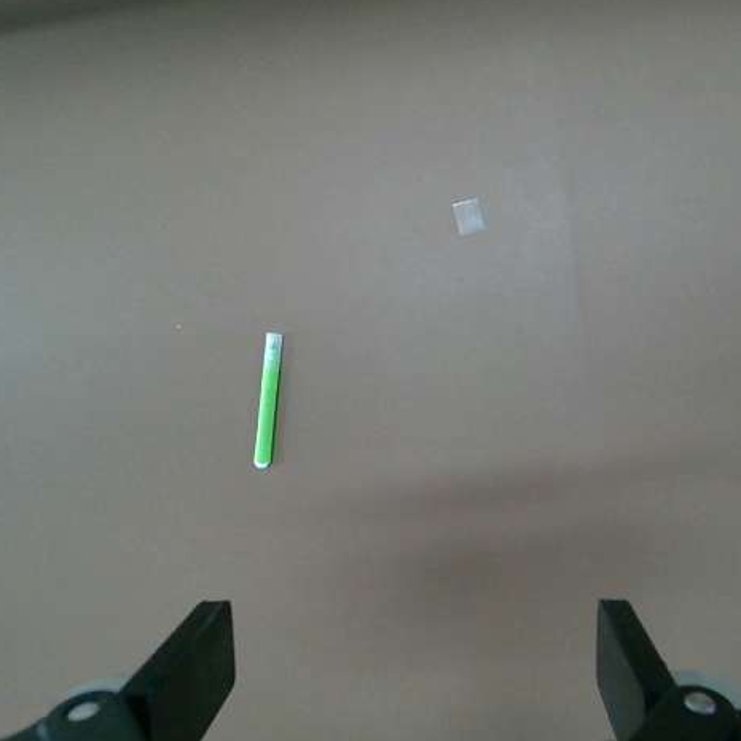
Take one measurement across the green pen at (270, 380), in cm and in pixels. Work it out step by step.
Actual size ≈ 13.4 cm
Opposite edges: (261, 469), (276, 333)
Size in the image = sqrt((276 - 261)^2 + (469 - 333)^2) = 137 px
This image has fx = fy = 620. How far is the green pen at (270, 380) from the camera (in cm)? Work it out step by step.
Depth = focal length * actual size / size in the image = 620 * 13.4 / 137 = 60.6 cm
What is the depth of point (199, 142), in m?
0.59
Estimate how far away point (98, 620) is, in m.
0.64
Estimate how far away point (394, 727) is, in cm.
61.7
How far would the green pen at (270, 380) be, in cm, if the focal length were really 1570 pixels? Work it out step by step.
Depth = focal length * actual size / size in the image = 1570 * 13.4 / 137 = 153.6 cm
